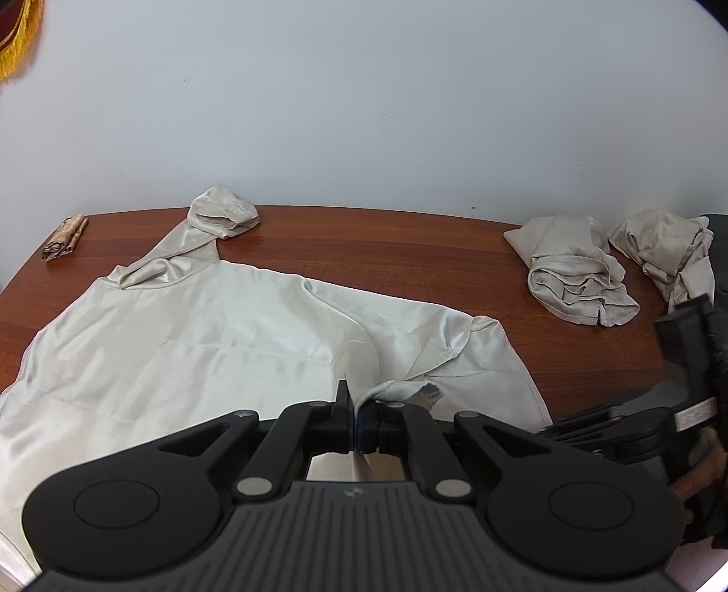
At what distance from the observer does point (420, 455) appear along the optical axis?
0.072 m

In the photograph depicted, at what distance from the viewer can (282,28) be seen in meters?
0.377

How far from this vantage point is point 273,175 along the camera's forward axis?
56.1cm

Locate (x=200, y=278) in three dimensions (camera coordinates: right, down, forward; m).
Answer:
(-0.214, -0.037, 0.430)

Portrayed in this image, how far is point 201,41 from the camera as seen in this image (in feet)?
1.244

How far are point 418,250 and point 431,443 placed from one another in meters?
0.461

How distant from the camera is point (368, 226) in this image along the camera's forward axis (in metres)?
0.560

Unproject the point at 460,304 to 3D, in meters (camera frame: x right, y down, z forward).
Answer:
(0.139, -0.001, 0.437)

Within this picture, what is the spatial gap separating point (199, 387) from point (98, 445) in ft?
0.457

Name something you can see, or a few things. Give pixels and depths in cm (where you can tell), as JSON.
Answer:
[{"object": "brown wooden table", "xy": [387, 246], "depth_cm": 52.0}, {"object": "small brown roll", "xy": [64, 237]}, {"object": "pale cream satin garment", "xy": [205, 346], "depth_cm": 36.1}]

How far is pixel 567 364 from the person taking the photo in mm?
369

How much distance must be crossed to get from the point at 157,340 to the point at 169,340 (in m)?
0.018

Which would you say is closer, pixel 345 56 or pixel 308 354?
pixel 308 354

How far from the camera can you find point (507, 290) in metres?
0.459

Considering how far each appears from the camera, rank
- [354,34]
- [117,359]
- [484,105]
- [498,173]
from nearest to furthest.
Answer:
[117,359]
[354,34]
[484,105]
[498,173]

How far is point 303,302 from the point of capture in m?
0.410

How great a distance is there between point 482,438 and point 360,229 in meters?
0.499

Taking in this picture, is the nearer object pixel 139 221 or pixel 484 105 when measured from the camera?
pixel 484 105
